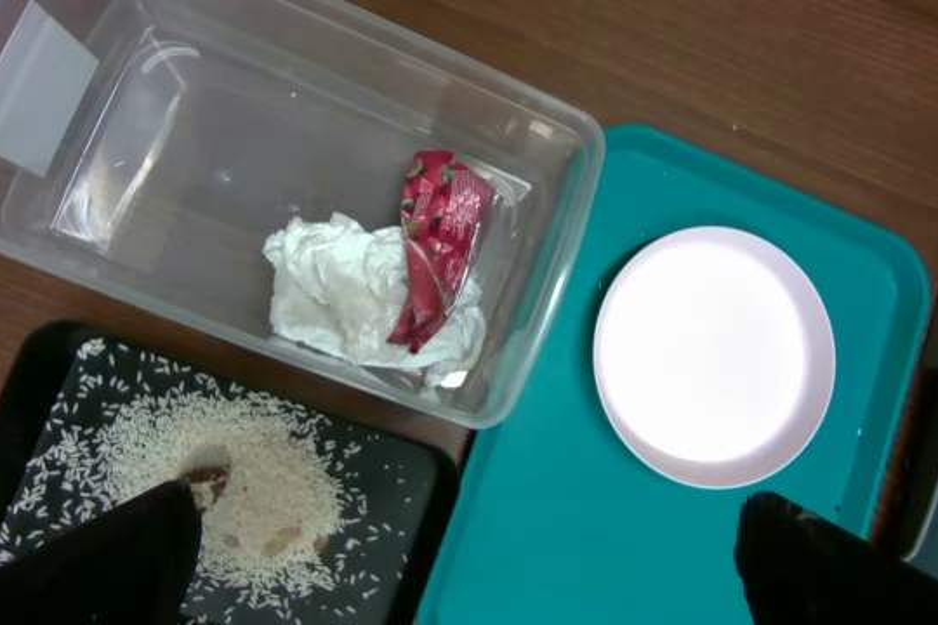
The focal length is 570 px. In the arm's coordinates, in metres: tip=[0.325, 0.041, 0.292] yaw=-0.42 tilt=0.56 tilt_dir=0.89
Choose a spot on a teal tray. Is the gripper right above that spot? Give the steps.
Teal tray: at (586, 544)
Spot straight below the gripper: (403, 407)
Gap right in the image ≈ 0.132 m
Gap up in the image ≈ -0.102 m
Image right, in the arm's axes = (cos(yaw), sin(yaw)) = (cos(-0.42), sin(-0.42)) = (0.913, -0.408)
Image up, in the arm's axes = (-sin(yaw), cos(yaw)) = (0.408, 0.913)
Move = gap right × image right + gap up × image up = 0.132 × (0.913, -0.408) + (-0.102) × (0.408, 0.913) = (0.079, -0.147) m
Target = tip + move = (0.325, 0.041) + (0.079, -0.147) = (0.404, -0.106) m
Distance to move = √(0.079² + (-0.147)²) = 0.167 m
Lined up (within 0.02 m)? 0.167 ≥ 0.02, so no
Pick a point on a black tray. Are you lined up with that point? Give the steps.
Black tray: at (396, 462)
Spot straight below the gripper: (403, 407)
Gap right in the image ≈ -0.001 m
Gap up in the image ≈ -0.043 m
Image right, in the arm's axes = (cos(yaw), sin(yaw)) = (cos(-0.42), sin(-0.42)) = (0.913, -0.408)
Image up, in the arm's axes = (-sin(yaw), cos(yaw)) = (0.408, 0.913)
Move = gap right × image right + gap up × image up = -0.001 × (0.913, -0.408) + (-0.043) × (0.408, 0.913) = (-0.018, -0.039) m
Target = tip + move = (0.325, 0.041) + (-0.018, -0.039) = (0.307, 0.002) m
Distance to move = √((-0.018)² + (-0.039)²) = 0.043 m
Lined up (within 0.02 m)? 0.043 ≥ 0.02, so no
